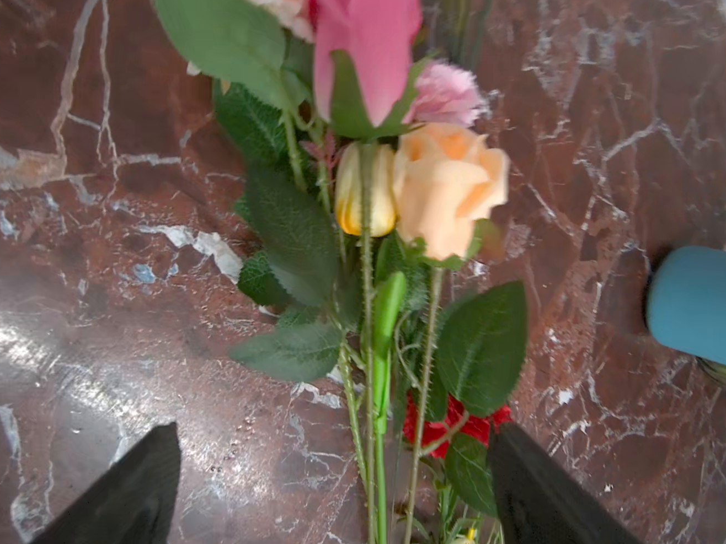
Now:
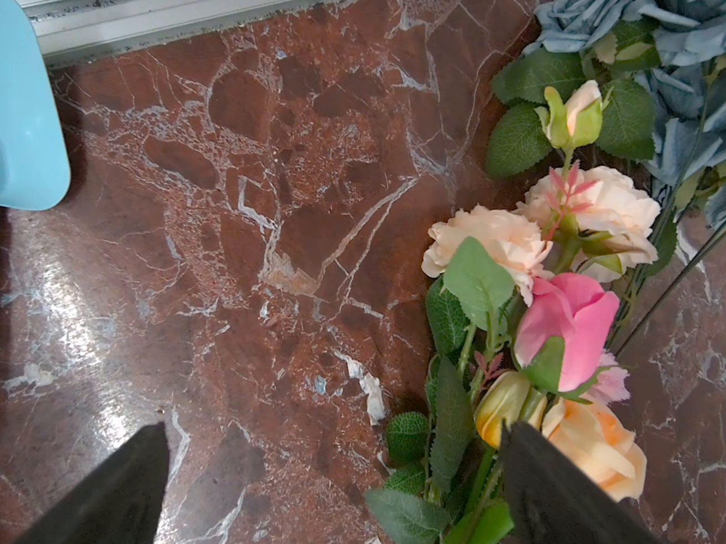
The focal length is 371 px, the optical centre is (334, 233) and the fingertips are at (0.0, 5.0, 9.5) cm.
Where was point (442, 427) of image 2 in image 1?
[277, 243]
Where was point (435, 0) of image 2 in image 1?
out of view
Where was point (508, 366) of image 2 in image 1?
[342, 139]
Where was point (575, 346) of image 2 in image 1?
[366, 56]
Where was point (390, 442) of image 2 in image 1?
[255, 290]
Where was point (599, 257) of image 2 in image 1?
out of view
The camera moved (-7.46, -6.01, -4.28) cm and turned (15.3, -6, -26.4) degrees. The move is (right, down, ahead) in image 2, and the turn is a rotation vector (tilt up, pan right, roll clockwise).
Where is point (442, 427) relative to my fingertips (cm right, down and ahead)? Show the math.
Same point in image 1: (277, 243)
Lens distortion: small
With the camera's turn undone = (277, 243) rotated by (-15.3, 6, 26.4) degrees = (292, 322)
Disparity in x = 292 − 442 = -150 px
Pixels from centre = 292 − 334 = -42 px
Depth = (focal length × move right − pixels from centre × move ahead) ÷ disparity = (371 × (-7.46) − (-42) × (-4.28)) ÷ (-150) = (-2767.66 − 179.76) ÷ (-150) = -2947.42 ÷ (-150) = 19.6 cm
Right of the camera ≈ 5.7 cm
Down from the camera ≈ 9.7 cm
From the fingertips = (right, down, depth) − fingertips = (5.7, 9.7, 19.6) − (0.0, 5.0, 9.5) = (5.7, 4.7, 10.1) cm
If I closed now, would that point be between the fingertips? no
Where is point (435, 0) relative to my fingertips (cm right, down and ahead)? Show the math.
Same point in image 1: out of view, so can't triangulate
Estimated depth ≈ 23.2 cm
Right of the camera ≈ 6.3 cm
Down from the camera ≈ -13.7 cm
From the fingertips = (right, down, depth) − fingertips = (6.3, -13.7, 23.2) − (0.0, 5.0, 9.5) = (6.3, -18.7, 13.7) cm
If I closed now, would that point be between the fingertips? no
